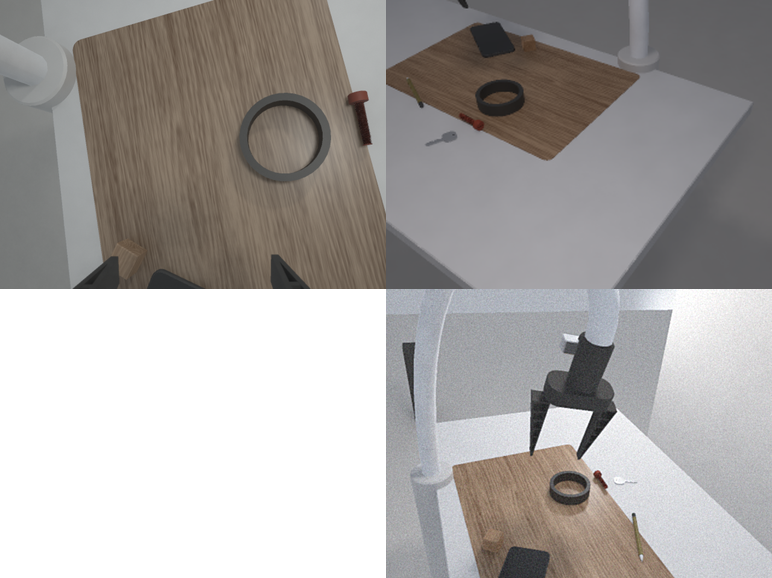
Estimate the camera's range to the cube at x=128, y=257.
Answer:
0.32 m
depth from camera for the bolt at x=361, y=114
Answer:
0.30 m
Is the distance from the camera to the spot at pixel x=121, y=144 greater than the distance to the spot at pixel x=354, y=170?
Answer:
yes
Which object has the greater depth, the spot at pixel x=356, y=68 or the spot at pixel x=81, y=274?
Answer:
the spot at pixel x=81, y=274
